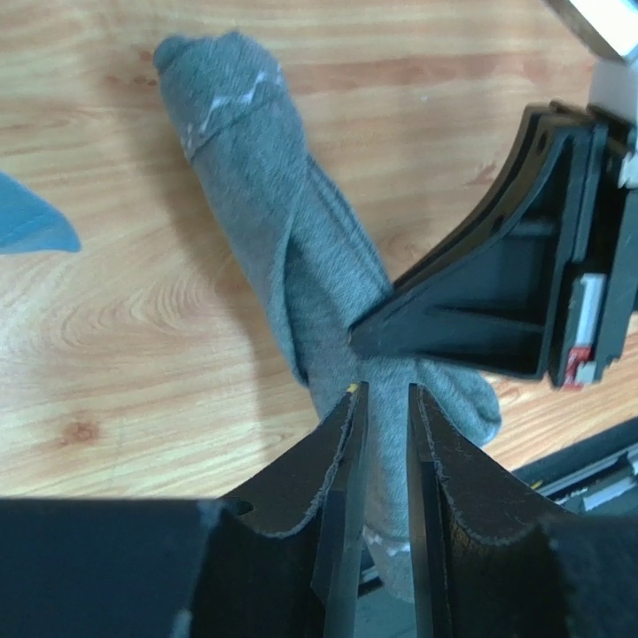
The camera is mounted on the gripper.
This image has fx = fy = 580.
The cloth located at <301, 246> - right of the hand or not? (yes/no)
no
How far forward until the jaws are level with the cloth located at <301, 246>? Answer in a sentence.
In the pointing direction, the distance still to close between the jaws and the cloth located at <301, 246> is 9.1 centimetres.
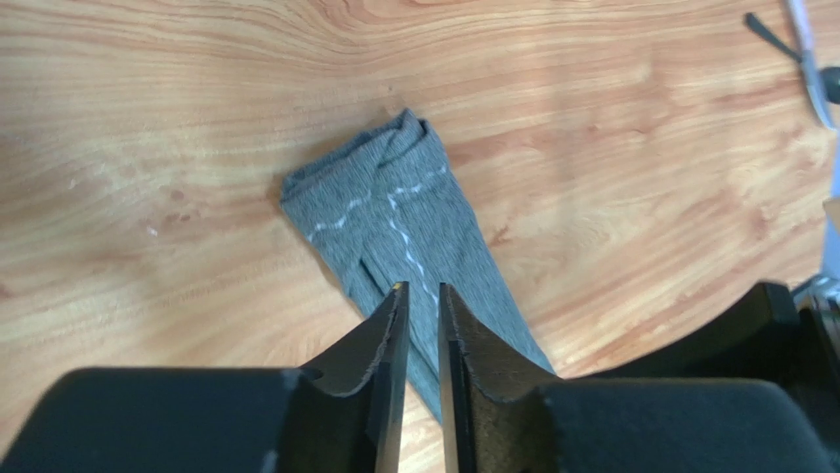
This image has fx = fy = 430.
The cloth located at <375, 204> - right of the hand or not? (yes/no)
no
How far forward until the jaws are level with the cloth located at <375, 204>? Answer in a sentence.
In the pointing direction, the distance still to close between the jaws and the cloth located at <375, 204> is 8.1 centimetres.
